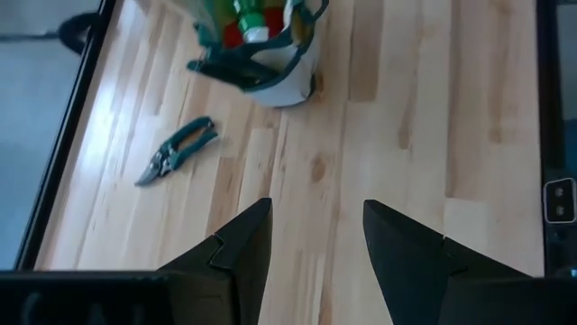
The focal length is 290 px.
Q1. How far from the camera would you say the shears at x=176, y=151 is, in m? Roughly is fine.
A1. about 0.46 metres

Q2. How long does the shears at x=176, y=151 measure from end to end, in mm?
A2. about 161 millimetres

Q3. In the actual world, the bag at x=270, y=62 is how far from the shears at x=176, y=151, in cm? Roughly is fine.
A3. about 23 centimetres

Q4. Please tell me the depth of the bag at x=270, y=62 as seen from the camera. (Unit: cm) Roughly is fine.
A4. about 32 centimetres

